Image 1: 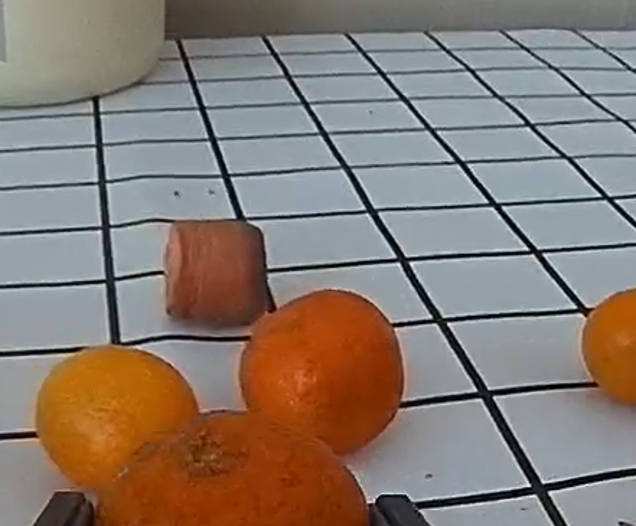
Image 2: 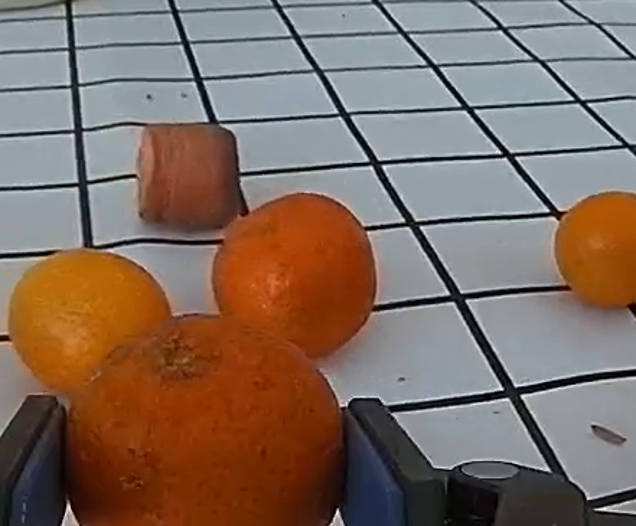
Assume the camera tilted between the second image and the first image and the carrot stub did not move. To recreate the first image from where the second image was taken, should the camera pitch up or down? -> Up
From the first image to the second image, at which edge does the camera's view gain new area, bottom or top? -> Bottom
